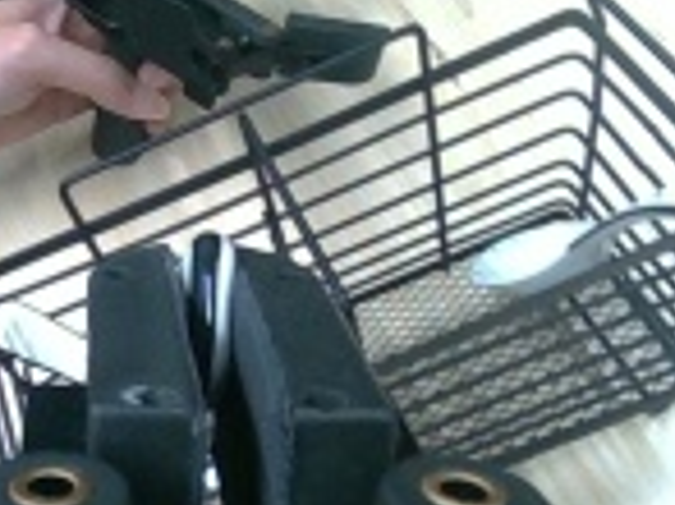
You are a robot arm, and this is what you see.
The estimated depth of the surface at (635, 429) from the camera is 37.6 cm.
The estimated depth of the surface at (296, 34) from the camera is 37.8 cm.
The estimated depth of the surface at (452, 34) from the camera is 48.6 cm.
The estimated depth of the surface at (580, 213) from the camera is 39.4 cm.
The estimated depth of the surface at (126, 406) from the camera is 7.5 cm.
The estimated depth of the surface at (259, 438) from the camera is 8.6 cm.
